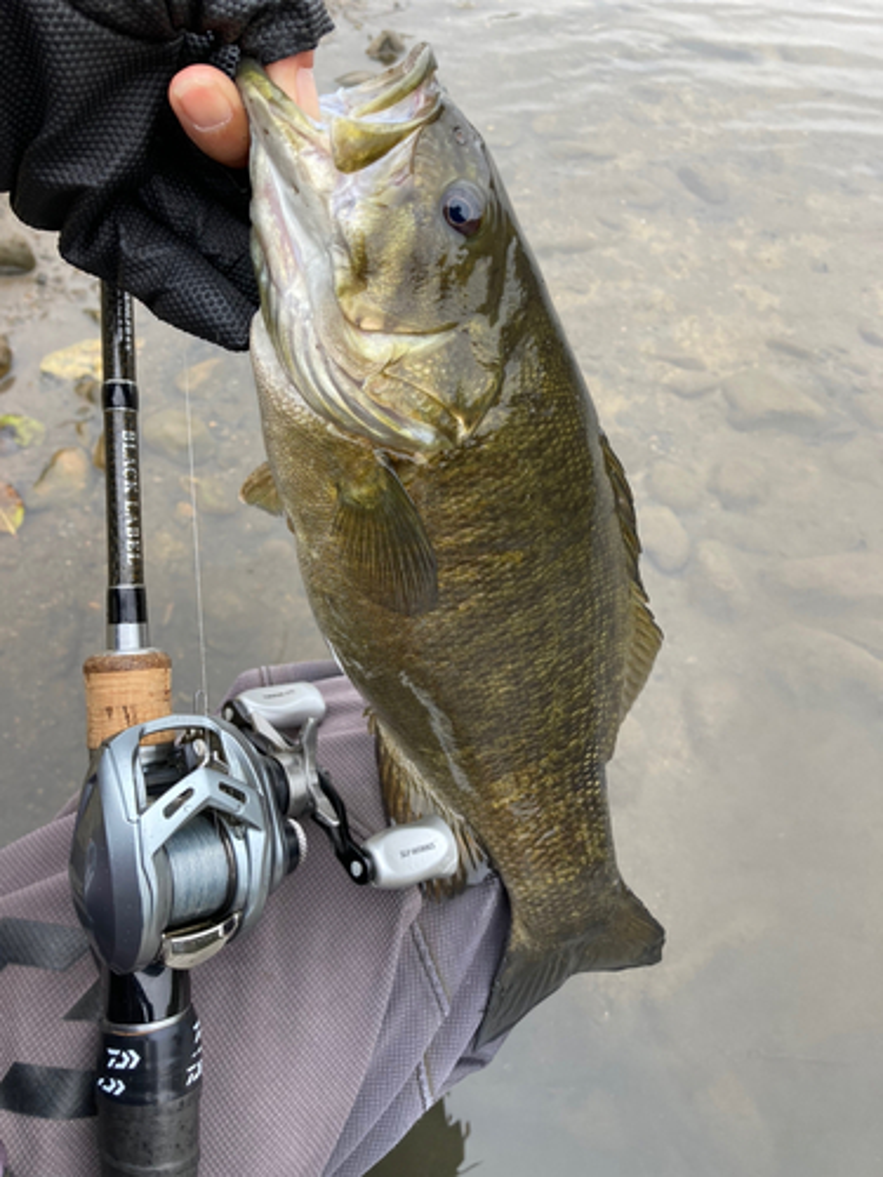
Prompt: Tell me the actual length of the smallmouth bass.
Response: approx. 31.4cm

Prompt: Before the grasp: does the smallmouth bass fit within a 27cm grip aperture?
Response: yep

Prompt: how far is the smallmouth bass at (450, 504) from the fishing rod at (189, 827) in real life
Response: approx. 13.7cm

